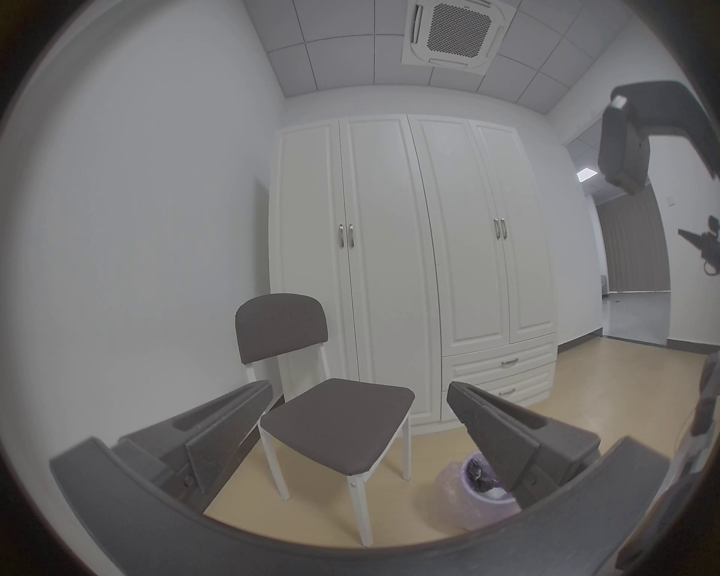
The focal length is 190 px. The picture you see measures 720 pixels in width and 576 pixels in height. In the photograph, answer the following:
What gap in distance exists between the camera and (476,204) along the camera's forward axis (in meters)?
0.867

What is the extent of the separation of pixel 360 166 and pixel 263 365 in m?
1.210

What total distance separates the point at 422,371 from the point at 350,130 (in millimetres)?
1322

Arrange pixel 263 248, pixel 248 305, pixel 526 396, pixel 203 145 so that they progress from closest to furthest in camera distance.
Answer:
pixel 248 305 < pixel 203 145 < pixel 526 396 < pixel 263 248

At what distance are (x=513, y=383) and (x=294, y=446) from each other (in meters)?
1.116

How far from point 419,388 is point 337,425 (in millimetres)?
559

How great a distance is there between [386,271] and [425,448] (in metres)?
0.892

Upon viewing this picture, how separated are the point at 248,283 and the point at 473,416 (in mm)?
1210

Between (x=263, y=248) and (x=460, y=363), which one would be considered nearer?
(x=460, y=363)

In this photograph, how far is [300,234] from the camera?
898 millimetres

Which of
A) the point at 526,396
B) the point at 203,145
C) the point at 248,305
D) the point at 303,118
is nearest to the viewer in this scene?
the point at 248,305

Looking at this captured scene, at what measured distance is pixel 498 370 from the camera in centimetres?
84.3

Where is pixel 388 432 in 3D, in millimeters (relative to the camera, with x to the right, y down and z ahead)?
(70, 353, 408)

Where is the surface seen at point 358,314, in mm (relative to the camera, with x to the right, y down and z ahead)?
(-6, 116, 881)

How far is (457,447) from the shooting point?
712 mm

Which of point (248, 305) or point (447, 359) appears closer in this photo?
point (248, 305)

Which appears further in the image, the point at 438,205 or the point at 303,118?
the point at 303,118

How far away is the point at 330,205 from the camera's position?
0.895 m

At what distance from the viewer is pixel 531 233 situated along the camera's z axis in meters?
0.849

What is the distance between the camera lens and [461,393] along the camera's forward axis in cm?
8.0

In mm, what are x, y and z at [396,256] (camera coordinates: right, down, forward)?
(169, -147, 879)

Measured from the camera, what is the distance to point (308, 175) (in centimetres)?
90.3

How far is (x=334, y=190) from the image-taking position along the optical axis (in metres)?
0.895
